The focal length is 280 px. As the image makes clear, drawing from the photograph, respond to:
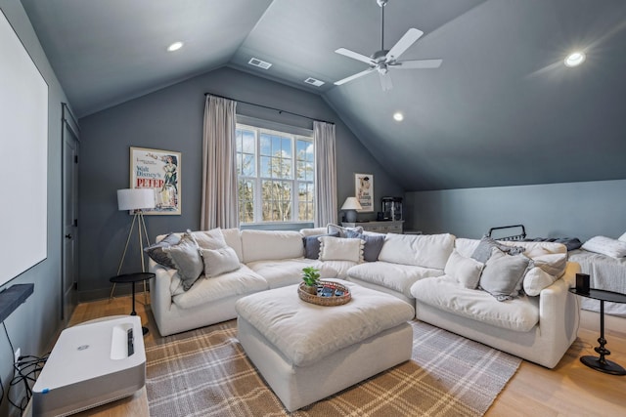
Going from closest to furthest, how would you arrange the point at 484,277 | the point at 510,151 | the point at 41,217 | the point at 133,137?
the point at 41,217, the point at 484,277, the point at 133,137, the point at 510,151

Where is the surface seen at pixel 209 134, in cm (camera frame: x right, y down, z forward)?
(-158, -113, 434)

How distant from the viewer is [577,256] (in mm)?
3449

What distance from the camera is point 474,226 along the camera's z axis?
5867 mm

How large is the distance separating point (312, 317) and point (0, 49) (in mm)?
2029

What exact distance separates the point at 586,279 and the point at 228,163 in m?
4.26

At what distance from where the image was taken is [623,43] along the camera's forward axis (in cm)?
283

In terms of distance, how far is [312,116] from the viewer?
5578 millimetres

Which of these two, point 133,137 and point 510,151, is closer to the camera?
point 133,137

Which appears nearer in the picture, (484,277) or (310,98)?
(484,277)

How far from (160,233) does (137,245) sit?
0.32 m

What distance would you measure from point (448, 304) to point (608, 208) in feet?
12.2

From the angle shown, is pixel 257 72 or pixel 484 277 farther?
pixel 257 72

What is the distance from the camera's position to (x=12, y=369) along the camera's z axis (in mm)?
1482

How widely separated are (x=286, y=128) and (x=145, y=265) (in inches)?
125

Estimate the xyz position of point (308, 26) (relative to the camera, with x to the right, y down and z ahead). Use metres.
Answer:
(-0.05, -2.25, 3.51)

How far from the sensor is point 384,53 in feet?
8.68

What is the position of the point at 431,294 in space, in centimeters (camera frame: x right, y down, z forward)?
(110, 80, 262)

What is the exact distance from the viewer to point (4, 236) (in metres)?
1.31

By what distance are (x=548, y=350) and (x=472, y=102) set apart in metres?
3.45

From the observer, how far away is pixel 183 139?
4.19 meters

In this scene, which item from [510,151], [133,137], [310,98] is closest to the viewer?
[133,137]

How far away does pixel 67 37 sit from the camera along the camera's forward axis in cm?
195
